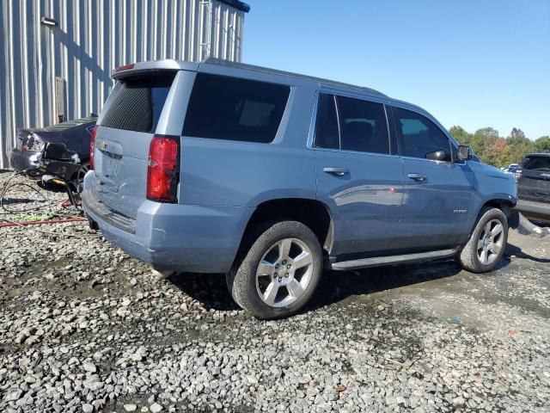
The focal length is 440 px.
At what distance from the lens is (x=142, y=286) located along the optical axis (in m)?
3.99

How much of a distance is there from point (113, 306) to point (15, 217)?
360 cm

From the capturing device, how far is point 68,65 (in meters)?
11.4

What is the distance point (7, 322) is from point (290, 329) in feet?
6.77

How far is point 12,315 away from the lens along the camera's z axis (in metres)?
3.27

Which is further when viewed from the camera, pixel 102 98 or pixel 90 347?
pixel 102 98

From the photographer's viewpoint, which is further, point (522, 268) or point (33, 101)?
point (33, 101)

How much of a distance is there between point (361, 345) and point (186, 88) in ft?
7.32

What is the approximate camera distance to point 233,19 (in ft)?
50.1

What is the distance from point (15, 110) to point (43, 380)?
10.2 metres

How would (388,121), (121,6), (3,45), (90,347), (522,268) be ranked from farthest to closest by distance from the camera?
(121,6) > (3,45) > (522,268) > (388,121) > (90,347)

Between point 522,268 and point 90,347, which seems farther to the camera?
point 522,268

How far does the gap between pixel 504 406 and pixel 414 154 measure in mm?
2451

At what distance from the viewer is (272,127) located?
3410mm

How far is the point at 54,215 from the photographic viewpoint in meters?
6.39

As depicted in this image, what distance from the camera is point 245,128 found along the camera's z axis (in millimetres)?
3252

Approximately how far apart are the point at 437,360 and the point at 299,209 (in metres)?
1.53

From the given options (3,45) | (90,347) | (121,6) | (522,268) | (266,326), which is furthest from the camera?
(121,6)

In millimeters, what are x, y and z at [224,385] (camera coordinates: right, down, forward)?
(-301, 1066, 2639)

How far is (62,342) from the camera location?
294cm

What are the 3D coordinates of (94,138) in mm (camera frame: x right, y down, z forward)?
(-1640, -622, 4020)

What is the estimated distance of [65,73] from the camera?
37.5 ft

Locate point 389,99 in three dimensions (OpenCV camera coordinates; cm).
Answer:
(113, -105, 435)
